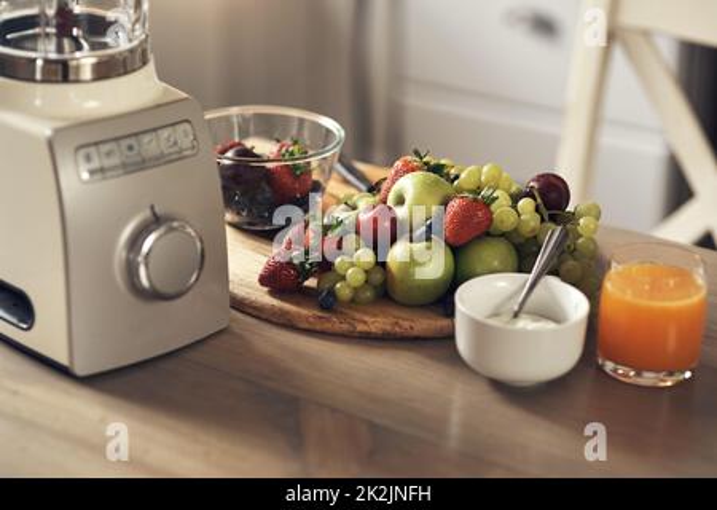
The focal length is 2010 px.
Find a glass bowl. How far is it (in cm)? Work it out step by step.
Pixel: (273, 161)
Edges: (222, 188), (335, 121)
Size in pixels = √((335 − 222)² + (188 − 121)²) = 131 px
Physical size ≈ 11.6 cm
Distance = focal length × physical size ÷ size in pixels = 2010 × 11.6 ÷ 131 = 178.0 cm
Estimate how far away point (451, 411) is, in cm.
149.1
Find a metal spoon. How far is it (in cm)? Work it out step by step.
Pixel: (542, 265)
Edges: (513, 317), (563, 225)
Size in pixels = √((563 − 513)² + (317 − 225)²) = 105 px
Physical size ≈ 8.2 cm
Distance = focal length × physical size ÷ size in pixels = 2010 × 8.2 ÷ 105 = 157.0 cm
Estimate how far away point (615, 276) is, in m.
1.531
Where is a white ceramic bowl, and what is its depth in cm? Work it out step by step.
Pixel: (513, 341)
Edges: (456, 321), (583, 337)
Size in pixels = √((583 − 456)² + (337 − 321)²) = 128 px
Physical size ≈ 9.6 cm
Distance = focal length × physical size ÷ size in pixels = 2010 × 9.6 ÷ 128 = 150.8 cm
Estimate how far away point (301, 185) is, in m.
1.764
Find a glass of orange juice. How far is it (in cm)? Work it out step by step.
Pixel: (652, 314)
Edges: (642, 384), (660, 244)
Size in pixels = √((660 − 642)² + (384 − 244)²) = 141 px
Physical size ≈ 10.7 cm
Distance = focal length × physical size ÷ size in pixels = 2010 × 10.7 ÷ 141 = 152.5 cm
